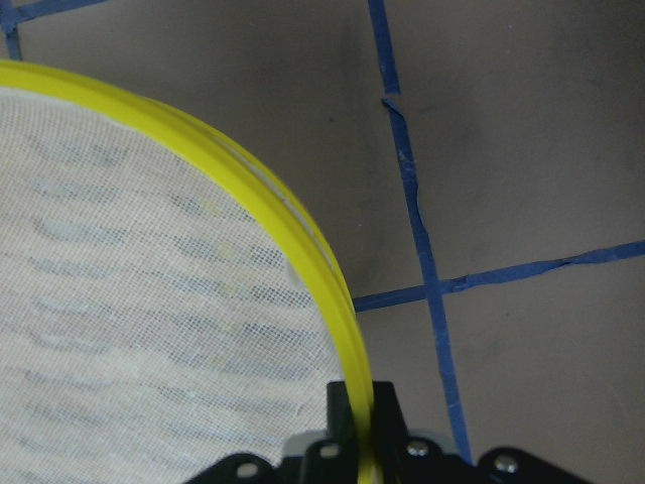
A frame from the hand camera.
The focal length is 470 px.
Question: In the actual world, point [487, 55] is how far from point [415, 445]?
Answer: 0.27 m

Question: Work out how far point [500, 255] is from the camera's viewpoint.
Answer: 0.32 m

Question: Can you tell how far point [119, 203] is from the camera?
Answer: 0.16 m

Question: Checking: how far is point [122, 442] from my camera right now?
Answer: 0.17 m

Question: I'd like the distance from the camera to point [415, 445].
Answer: 0.11 m

